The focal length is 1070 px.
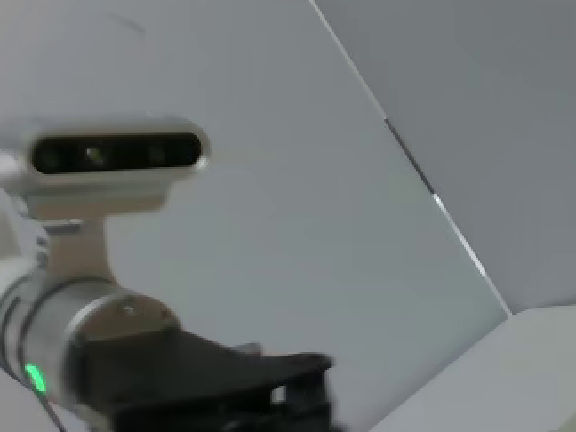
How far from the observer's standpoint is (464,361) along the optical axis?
99.3 cm

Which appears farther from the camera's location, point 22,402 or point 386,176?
point 386,176

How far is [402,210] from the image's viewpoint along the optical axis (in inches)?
40.21

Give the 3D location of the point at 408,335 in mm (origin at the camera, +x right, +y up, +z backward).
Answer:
(113, -112, -1010)

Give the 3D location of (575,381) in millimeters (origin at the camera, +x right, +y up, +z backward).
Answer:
(212, -122, -792)

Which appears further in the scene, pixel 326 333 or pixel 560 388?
pixel 326 333

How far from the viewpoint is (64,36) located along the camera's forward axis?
3.054 ft

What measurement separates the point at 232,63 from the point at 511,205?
0.928 feet

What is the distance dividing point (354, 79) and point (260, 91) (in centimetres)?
9.6

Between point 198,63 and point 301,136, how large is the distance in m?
0.12

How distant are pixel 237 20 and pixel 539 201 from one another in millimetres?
318

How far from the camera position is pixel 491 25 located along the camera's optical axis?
2.751 feet

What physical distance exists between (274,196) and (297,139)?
0.191ft

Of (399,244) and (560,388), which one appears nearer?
(560,388)

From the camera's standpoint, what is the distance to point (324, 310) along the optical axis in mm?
986

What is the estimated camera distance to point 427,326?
1018mm

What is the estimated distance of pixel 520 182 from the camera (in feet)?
3.02

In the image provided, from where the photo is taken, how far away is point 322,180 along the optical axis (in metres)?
1.00

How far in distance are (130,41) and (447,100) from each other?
11.13 inches

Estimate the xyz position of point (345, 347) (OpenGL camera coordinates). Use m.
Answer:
(0.053, -0.121, -0.989)

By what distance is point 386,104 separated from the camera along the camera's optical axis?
101.3cm
